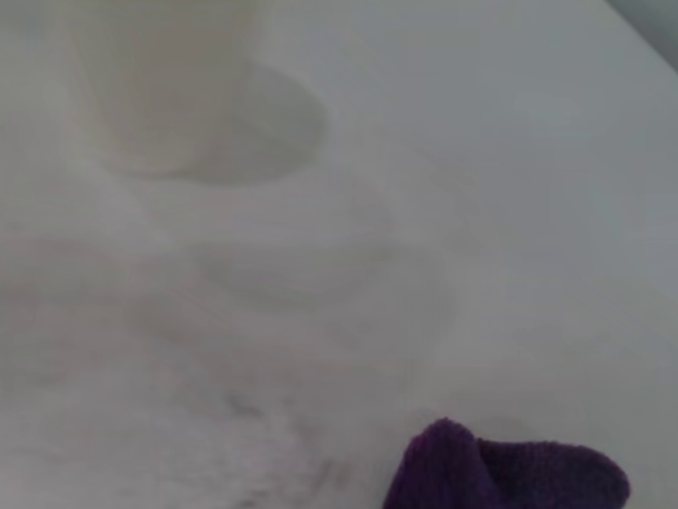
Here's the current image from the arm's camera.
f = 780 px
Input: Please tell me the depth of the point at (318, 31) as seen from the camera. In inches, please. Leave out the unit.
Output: 13.4
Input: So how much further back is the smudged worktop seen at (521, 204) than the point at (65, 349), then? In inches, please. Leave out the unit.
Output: 3.2
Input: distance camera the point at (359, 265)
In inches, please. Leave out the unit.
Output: 10.3
